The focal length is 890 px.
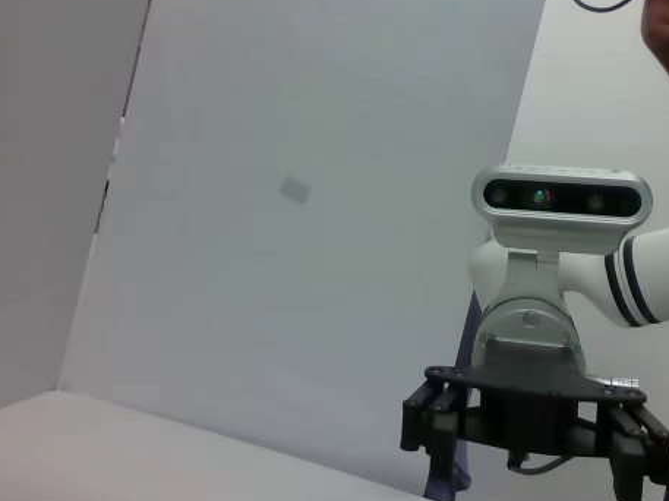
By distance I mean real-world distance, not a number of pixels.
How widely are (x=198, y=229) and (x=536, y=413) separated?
56.2 cm

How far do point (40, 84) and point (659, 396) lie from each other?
5.189 ft

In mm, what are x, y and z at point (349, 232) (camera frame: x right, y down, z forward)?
(15, -19, 923)

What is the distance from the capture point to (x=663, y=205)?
1.856 metres

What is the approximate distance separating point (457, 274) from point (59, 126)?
0.414 m

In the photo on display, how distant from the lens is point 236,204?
941mm

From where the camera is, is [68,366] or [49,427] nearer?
[49,427]

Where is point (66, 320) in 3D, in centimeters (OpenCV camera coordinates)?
(-28.3, 7.3, 95.2)

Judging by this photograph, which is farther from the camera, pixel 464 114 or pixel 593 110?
pixel 593 110

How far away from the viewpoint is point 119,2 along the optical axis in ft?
2.902

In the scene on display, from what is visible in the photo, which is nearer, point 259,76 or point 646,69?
point 259,76

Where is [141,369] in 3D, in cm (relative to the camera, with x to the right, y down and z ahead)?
(-20.6, 12.7, 95.9)

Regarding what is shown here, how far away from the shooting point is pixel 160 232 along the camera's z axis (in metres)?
0.954

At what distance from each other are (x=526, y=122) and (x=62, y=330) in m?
1.229

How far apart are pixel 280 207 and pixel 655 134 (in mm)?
1182

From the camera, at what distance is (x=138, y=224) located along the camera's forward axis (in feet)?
3.141

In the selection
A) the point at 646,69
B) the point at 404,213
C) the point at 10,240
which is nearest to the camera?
the point at 10,240

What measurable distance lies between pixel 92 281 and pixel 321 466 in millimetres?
313

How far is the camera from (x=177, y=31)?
945 mm

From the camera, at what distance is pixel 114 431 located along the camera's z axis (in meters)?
0.878

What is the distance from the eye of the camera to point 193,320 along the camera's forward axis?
0.950 m

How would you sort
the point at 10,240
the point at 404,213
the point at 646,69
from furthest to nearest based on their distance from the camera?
1. the point at 646,69
2. the point at 404,213
3. the point at 10,240

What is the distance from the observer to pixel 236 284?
942 millimetres
